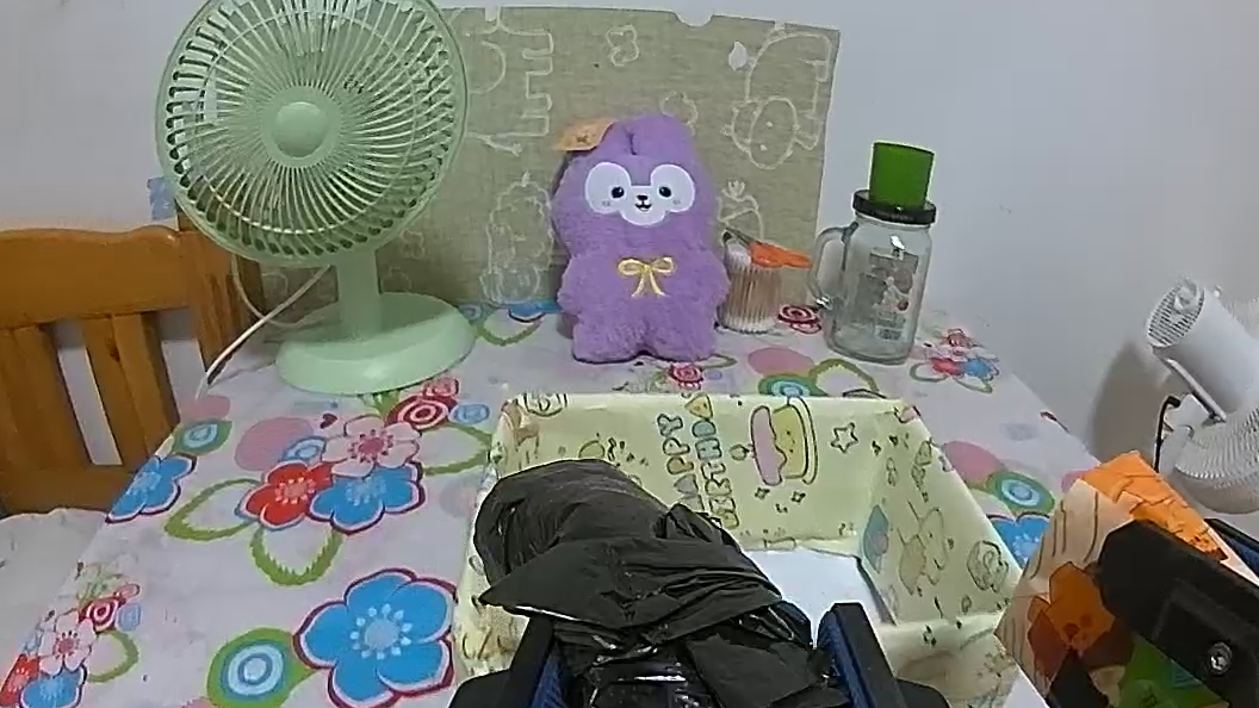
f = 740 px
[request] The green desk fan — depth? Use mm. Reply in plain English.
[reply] I'd estimate 394 millimeters.
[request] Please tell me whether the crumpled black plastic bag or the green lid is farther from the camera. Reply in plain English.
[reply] The green lid is the farther one.
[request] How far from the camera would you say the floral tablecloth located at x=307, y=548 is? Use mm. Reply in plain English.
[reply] It's about 364 millimeters away.
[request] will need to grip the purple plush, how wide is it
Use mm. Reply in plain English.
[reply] About 129 millimeters across.
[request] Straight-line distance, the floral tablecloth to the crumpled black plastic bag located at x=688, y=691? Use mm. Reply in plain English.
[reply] That's roughly 347 millimeters.
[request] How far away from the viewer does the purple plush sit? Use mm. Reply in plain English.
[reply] The purple plush sits about 566 millimeters away.
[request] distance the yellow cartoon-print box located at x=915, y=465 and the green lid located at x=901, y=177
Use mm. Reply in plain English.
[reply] They're about 326 millimeters apart.
